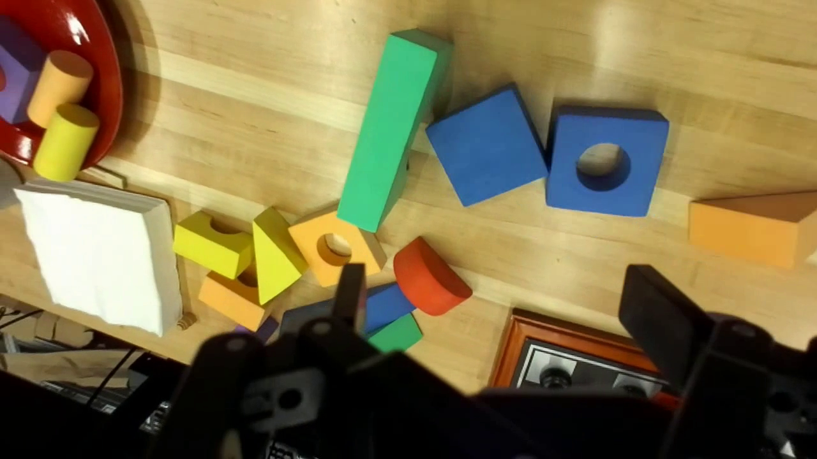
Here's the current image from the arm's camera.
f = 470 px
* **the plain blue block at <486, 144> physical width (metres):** 0.08
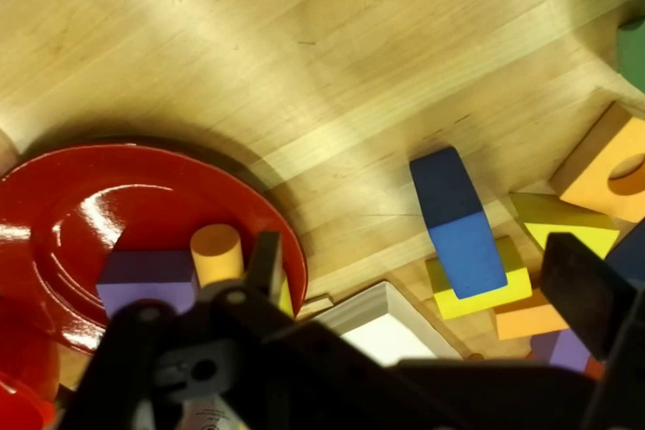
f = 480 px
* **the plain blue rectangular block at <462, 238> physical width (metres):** 0.03
